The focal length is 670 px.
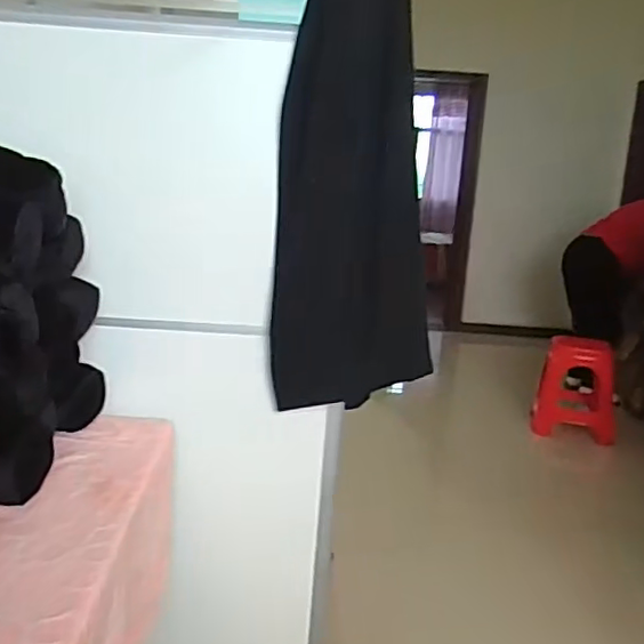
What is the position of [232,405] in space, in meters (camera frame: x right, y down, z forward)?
(-0.165, 0.153, 1.230)

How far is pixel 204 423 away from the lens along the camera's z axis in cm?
123.4

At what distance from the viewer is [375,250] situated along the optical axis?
1100 millimetres

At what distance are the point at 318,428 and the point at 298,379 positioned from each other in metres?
0.107

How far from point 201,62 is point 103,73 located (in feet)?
0.529

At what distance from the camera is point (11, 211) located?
825 mm

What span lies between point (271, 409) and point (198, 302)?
0.776ft

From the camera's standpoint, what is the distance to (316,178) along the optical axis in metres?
1.080

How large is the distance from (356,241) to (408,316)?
0.152 metres

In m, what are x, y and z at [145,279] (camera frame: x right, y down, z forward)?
(-0.313, -0.076, 1.171)

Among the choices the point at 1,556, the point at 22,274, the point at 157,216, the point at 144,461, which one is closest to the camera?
the point at 1,556

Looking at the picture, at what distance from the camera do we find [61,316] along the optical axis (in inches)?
39.03

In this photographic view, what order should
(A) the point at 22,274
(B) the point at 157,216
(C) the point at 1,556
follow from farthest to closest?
(B) the point at 157,216
(A) the point at 22,274
(C) the point at 1,556

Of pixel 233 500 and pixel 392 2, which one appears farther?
pixel 233 500

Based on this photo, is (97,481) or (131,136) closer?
(97,481)

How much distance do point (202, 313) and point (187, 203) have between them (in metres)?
0.197

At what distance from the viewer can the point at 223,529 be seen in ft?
4.142

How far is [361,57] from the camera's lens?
104.5 cm

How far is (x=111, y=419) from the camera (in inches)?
45.14

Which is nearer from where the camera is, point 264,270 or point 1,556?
point 1,556

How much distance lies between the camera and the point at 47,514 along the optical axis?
84.5 centimetres

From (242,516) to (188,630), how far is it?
243 millimetres

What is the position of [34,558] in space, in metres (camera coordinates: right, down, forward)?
(-0.326, 0.269, 0.756)
